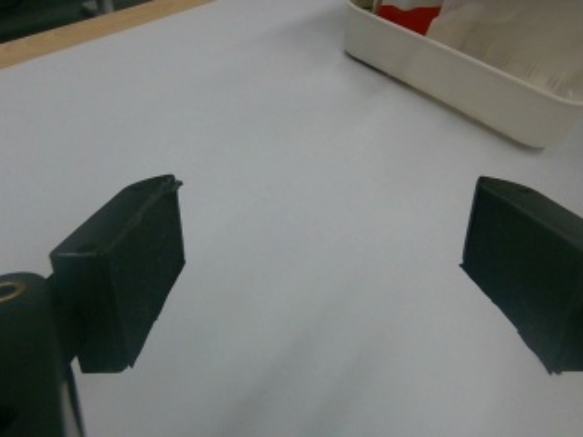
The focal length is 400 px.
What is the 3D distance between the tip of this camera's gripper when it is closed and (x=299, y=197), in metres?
0.15

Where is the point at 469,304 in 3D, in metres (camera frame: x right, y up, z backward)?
(0.101, -0.049, -0.221)

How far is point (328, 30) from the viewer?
42.4cm

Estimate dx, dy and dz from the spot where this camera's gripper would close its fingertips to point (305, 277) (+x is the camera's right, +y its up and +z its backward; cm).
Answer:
(0.0, -3.7, -11.1)

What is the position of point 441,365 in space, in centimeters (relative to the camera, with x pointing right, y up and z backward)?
(7.6, -7.4, -19.7)

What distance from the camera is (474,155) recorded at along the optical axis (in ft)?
1.02

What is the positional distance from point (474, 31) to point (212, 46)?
0.27 metres

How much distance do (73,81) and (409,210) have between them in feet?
0.91

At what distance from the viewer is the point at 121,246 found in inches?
2.79

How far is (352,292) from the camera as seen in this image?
21.8cm

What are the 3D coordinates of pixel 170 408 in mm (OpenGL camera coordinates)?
(-52, -82, -170)

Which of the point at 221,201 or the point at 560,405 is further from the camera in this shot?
the point at 221,201

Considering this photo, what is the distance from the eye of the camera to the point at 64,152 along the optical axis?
26.2 centimetres

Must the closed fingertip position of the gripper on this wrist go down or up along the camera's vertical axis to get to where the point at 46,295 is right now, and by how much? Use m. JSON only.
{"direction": "down", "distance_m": 0.017}

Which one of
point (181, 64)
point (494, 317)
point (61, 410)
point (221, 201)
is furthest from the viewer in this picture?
point (181, 64)

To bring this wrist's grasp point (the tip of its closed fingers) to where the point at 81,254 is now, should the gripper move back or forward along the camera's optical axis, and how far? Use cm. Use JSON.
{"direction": "back", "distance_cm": 4.1}

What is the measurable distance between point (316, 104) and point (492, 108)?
0.471ft

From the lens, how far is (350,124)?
0.32 meters

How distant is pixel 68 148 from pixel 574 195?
1.198ft

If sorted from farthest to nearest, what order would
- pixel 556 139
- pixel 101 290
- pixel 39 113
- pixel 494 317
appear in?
pixel 556 139 → pixel 39 113 → pixel 494 317 → pixel 101 290

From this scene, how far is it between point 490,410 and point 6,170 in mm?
303

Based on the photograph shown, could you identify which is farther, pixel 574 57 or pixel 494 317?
pixel 574 57

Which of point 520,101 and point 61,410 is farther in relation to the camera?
point 520,101

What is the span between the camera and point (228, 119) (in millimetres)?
304

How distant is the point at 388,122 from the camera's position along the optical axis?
326 millimetres

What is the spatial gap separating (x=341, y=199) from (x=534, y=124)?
17.3cm

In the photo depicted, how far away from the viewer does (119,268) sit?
70 millimetres
